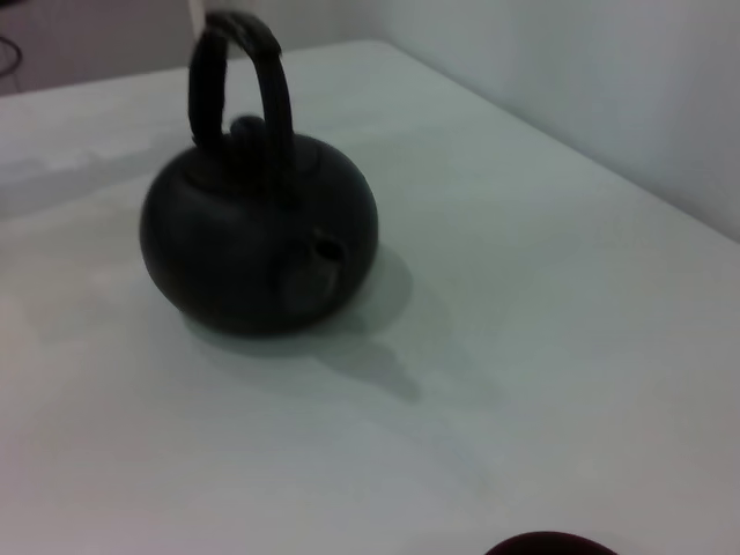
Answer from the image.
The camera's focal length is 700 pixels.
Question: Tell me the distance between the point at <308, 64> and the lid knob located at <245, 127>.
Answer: 41.4 cm

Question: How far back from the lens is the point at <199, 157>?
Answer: 36.4 cm

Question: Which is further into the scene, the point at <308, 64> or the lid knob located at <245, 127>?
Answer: The point at <308, 64>

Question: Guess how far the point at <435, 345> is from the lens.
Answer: 37.9 cm

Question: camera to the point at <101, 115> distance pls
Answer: 64.5 cm

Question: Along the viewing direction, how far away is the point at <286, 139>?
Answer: 33.1 cm

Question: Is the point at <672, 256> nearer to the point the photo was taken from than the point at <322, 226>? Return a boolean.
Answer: False

